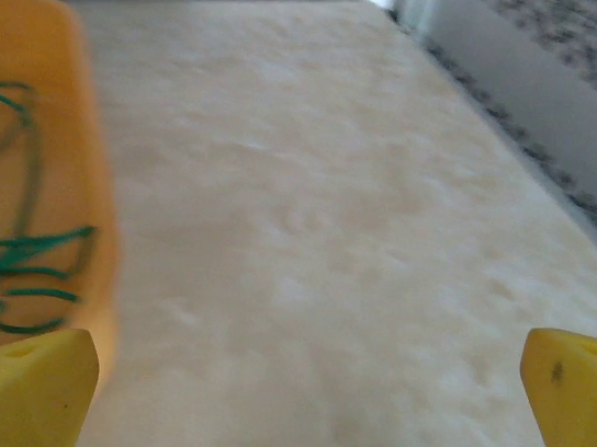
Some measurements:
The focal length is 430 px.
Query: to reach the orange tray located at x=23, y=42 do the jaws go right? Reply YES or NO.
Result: NO.
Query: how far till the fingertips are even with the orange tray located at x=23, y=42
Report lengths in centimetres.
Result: ~19.6 centimetres.
